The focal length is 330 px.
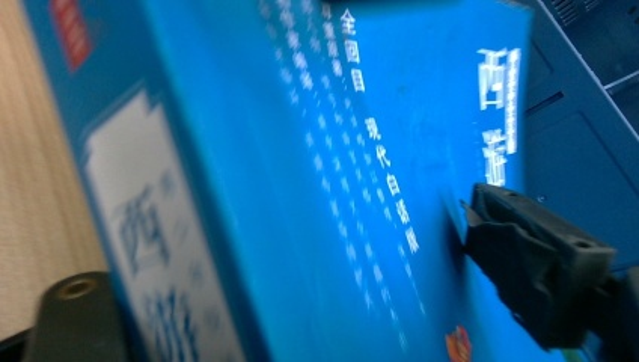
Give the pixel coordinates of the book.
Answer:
[339, 151]

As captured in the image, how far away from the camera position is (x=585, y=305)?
0.070m

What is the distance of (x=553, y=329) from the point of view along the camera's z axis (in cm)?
7.1
